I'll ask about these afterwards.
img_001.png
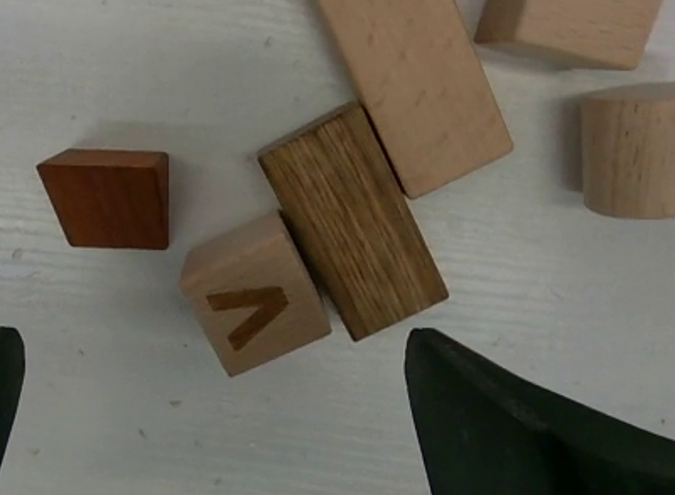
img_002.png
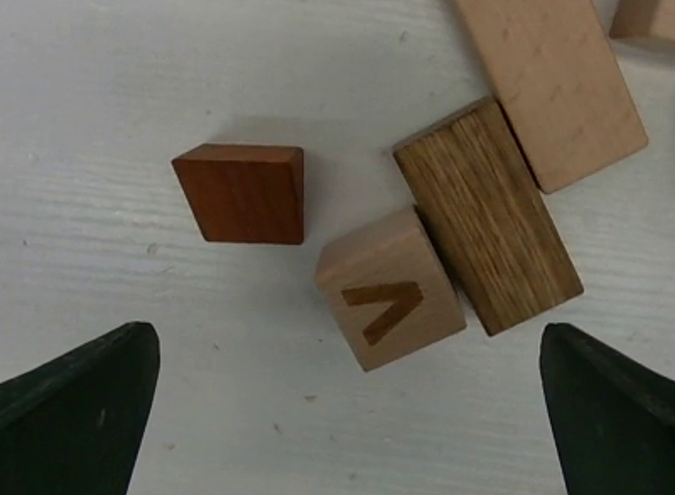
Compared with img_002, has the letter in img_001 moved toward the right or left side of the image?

left

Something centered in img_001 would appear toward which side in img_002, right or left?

right

